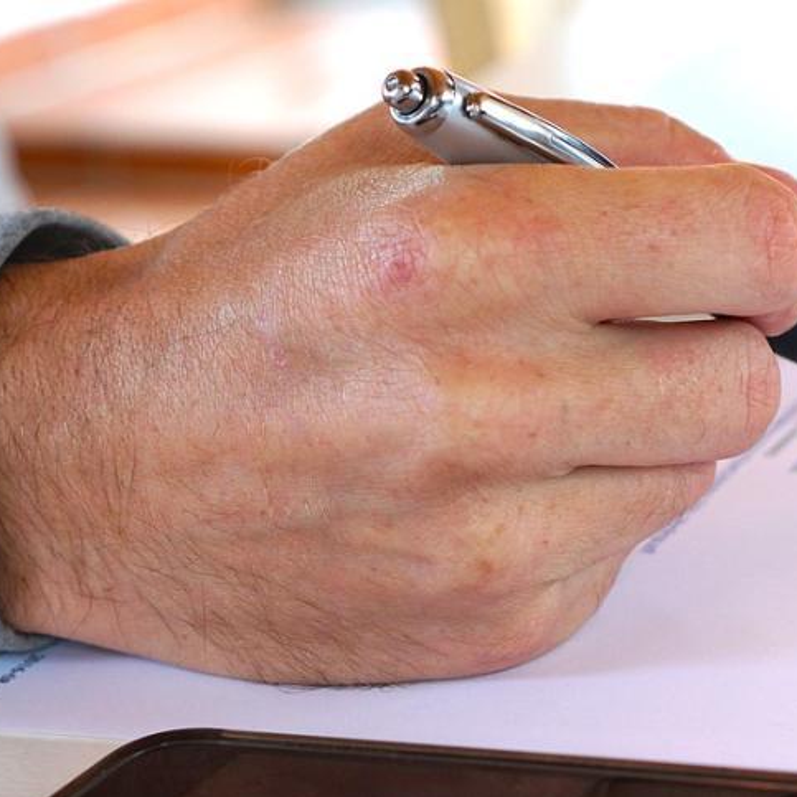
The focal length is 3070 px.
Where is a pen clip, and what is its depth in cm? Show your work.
Position in the image: (528, 131)
Endpoints: (461, 96), (611, 167)
Size in the image = √((611 - 461)² + (167 - 96)²) = 166 px
Real size ≈ 3.3 cm
Distance from the camera = focal length × real size / size in the image = 3070 × 3.3 / 166 = 61.0 cm
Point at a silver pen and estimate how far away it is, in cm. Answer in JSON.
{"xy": [543, 141], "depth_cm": 61.4}
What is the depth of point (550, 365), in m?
0.61
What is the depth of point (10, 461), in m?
0.65
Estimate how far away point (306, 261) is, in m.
0.61
